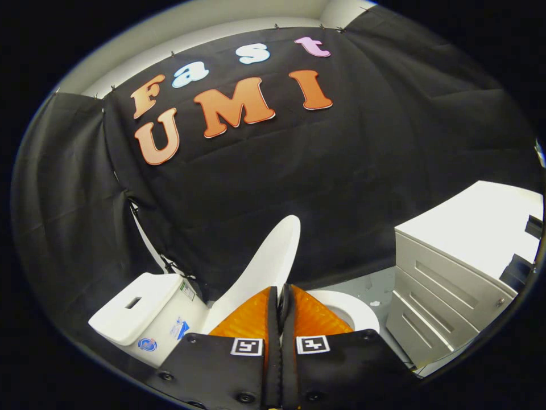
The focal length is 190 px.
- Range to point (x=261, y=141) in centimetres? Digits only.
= 91.1
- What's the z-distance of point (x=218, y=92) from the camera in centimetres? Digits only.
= 83.2
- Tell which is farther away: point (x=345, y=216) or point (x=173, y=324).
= point (x=345, y=216)
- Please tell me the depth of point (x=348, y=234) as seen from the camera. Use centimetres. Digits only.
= 104.3
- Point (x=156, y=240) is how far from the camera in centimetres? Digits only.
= 114.3
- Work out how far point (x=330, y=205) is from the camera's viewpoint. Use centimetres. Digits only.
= 99.6
